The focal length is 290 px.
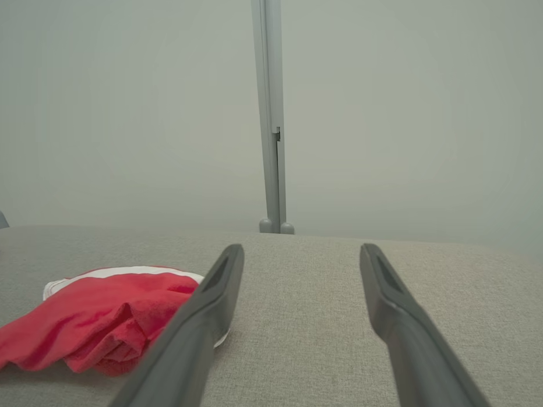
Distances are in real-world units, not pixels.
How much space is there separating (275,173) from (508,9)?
594 millimetres

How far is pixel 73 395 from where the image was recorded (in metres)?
0.246

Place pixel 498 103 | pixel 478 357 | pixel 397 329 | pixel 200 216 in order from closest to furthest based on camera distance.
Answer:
pixel 397 329
pixel 478 357
pixel 498 103
pixel 200 216

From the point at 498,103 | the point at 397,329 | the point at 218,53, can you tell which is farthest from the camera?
the point at 218,53

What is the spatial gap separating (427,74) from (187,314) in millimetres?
702

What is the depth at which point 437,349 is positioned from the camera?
60 millimetres

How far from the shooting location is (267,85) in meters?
0.705

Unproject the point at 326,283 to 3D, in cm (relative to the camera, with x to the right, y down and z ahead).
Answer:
(7.1, 10.4, 36.1)

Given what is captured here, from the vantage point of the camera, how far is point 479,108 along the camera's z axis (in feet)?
1.954

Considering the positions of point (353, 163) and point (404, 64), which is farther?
point (353, 163)

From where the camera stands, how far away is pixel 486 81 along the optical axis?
57.4cm

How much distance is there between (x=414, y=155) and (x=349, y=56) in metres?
0.269

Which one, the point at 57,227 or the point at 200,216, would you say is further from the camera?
the point at 200,216

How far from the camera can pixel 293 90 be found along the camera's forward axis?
68.4cm

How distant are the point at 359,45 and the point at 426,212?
42.8 centimetres

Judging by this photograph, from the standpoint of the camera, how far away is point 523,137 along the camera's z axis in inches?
23.28

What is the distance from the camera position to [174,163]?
84.2 centimetres

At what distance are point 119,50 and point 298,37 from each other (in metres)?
0.442

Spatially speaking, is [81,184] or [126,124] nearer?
[126,124]

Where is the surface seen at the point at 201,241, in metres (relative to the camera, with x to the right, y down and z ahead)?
(-0.119, 0.066, 0.497)

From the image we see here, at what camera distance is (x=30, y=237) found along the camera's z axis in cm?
55.5

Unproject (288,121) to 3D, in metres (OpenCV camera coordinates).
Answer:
(0.041, -0.199, 0.714)

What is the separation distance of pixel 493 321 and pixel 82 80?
1006 millimetres
